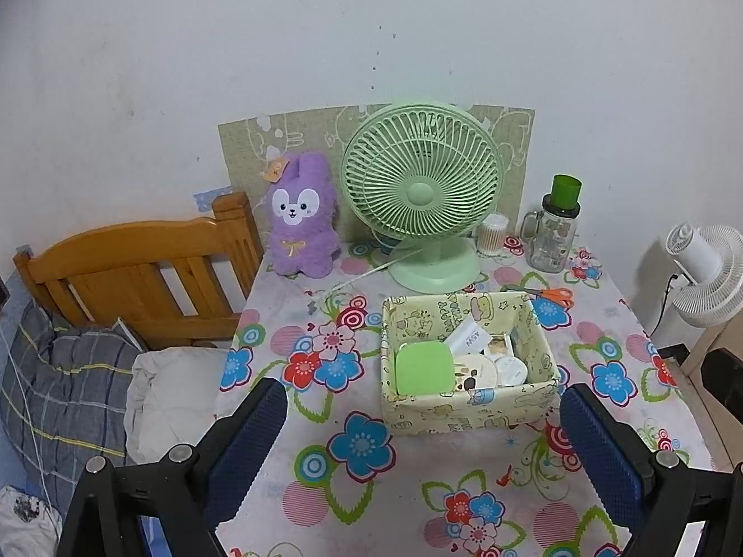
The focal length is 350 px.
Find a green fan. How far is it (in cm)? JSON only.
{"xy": [421, 174], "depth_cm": 41.8}
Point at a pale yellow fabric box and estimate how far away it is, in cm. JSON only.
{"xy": [427, 316], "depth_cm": 47.3}
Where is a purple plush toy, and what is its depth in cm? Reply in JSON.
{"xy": [303, 196], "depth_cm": 57.3}
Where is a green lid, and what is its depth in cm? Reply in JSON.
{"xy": [564, 191], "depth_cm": 55.3}
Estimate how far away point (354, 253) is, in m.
0.700
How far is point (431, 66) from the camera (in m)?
0.516
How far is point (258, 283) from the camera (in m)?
0.625
